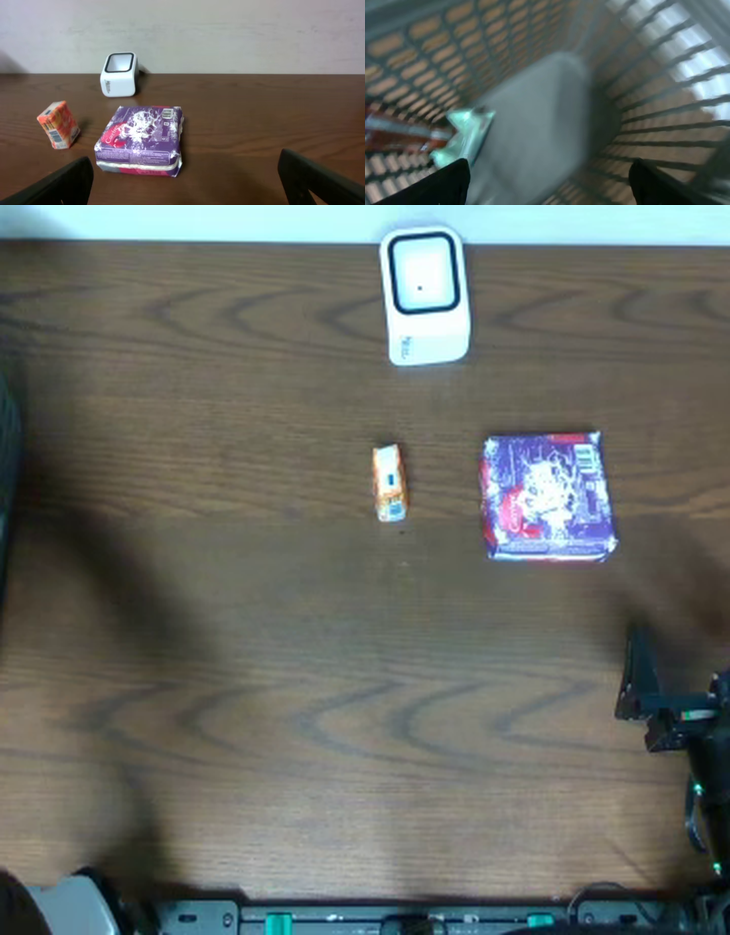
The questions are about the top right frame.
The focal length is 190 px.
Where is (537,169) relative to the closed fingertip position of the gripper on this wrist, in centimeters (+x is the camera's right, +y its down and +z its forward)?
(-2.1, 9.4, 26.0)

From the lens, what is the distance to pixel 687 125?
247 millimetres

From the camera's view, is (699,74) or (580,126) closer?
(699,74)

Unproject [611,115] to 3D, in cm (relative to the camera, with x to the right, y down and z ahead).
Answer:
(13.6, 2.8, 40.2)

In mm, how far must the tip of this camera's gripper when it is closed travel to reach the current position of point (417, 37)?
184

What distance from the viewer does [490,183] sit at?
33.7 centimetres

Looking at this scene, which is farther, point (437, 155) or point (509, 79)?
point (509, 79)

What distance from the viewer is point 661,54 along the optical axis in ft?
0.92

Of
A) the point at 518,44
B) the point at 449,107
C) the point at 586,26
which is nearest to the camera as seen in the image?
the point at 518,44

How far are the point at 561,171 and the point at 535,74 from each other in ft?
0.68

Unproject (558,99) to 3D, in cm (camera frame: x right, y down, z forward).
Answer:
(2.1, -0.7, 39.9)

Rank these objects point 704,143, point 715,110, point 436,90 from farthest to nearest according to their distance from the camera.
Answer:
point 436,90, point 715,110, point 704,143

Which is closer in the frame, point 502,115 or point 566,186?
point 566,186

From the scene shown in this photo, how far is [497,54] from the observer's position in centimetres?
29.1

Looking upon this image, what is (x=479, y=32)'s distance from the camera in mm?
228

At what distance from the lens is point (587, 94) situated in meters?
0.41

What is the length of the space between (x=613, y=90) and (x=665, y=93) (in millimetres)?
111

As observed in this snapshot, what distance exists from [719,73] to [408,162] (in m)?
0.44

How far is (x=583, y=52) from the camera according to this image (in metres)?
0.40

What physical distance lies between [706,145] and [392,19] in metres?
0.33

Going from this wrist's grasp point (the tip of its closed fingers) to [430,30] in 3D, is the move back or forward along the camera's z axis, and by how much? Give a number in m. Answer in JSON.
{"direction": "forward", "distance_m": 0.090}

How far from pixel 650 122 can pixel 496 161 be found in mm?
286

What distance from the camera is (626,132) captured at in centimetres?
36.0

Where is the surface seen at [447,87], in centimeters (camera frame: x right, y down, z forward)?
(-15.2, -2.3, 27.8)

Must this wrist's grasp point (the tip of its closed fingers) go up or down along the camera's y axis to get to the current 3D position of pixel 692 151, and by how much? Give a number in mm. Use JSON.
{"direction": "down", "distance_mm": 21}

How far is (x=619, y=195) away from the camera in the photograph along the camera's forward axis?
0.762ft

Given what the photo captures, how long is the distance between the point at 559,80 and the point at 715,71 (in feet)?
0.85
